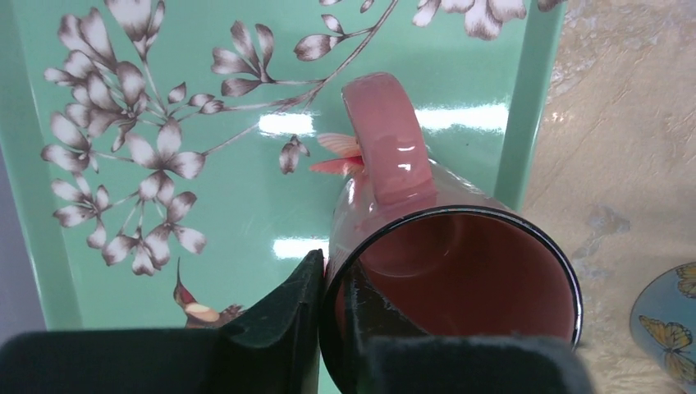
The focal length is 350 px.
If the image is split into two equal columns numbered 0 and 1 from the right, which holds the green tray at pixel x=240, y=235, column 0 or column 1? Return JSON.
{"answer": "column 1"}
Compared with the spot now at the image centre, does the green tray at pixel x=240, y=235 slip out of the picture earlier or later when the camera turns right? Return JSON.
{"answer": "earlier"}
